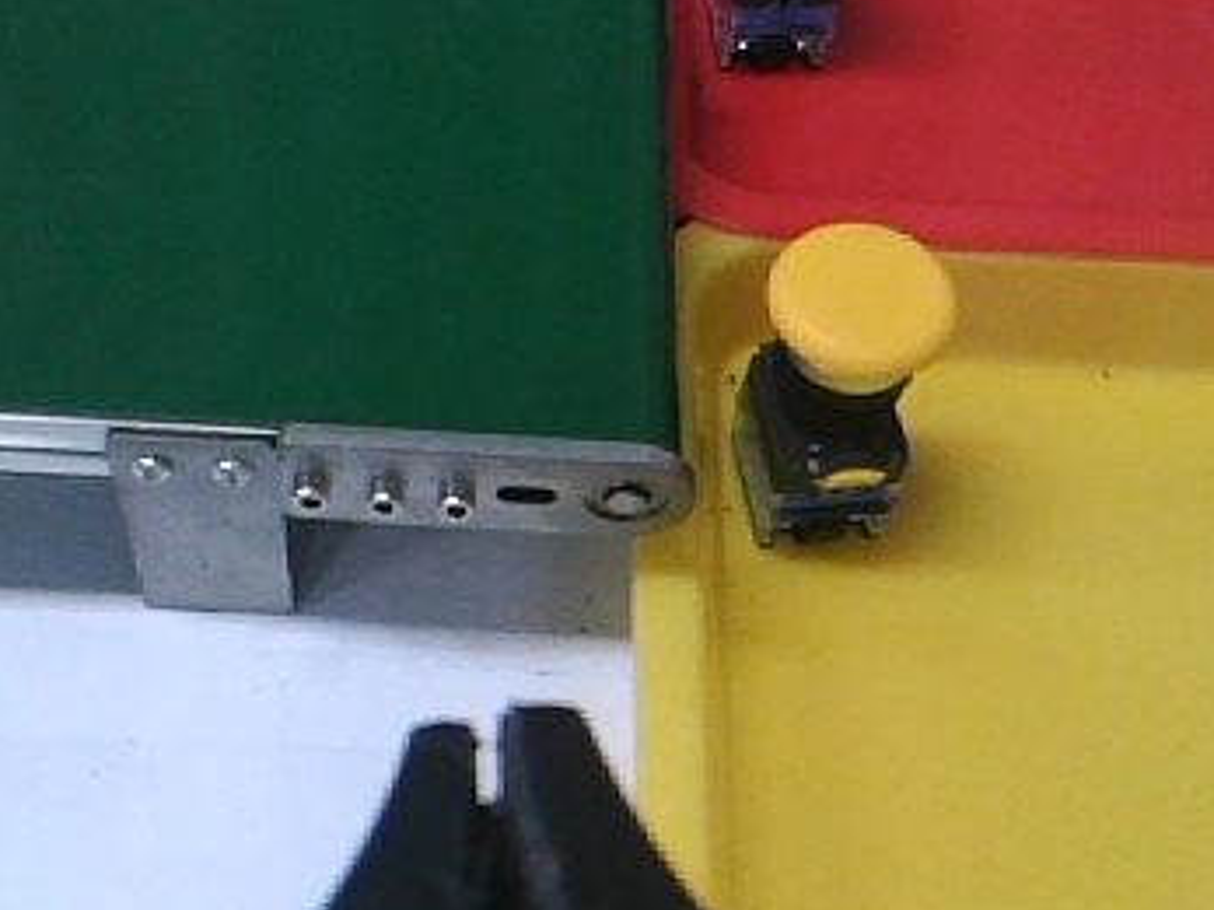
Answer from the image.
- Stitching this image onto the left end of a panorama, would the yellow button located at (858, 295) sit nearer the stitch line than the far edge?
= yes
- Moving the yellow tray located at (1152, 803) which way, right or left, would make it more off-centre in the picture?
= right
